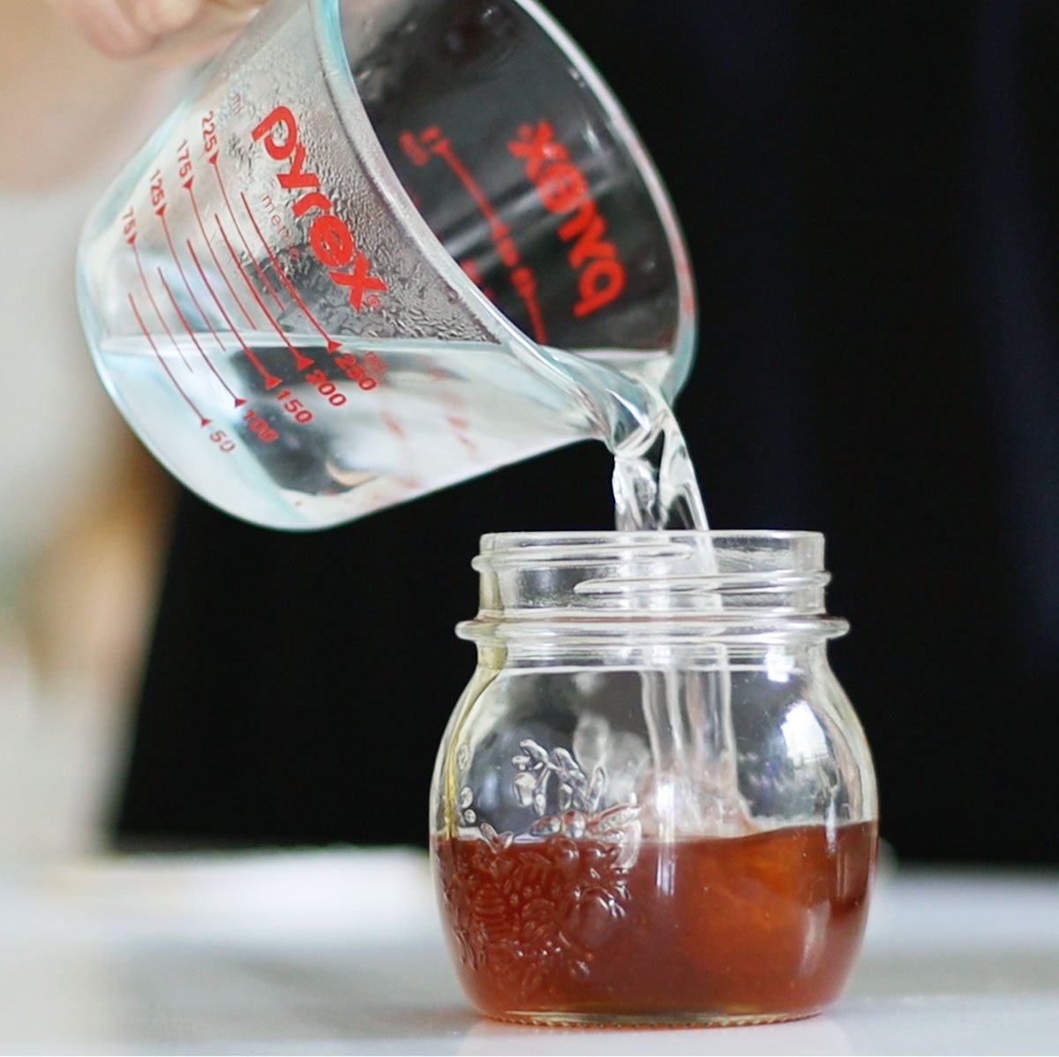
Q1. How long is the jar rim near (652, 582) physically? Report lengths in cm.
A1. 5.8 cm.

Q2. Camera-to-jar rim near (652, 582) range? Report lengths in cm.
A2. 42.9 cm.

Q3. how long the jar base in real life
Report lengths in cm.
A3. 5.3 cm.

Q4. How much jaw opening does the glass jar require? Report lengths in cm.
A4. 7.3 cm.

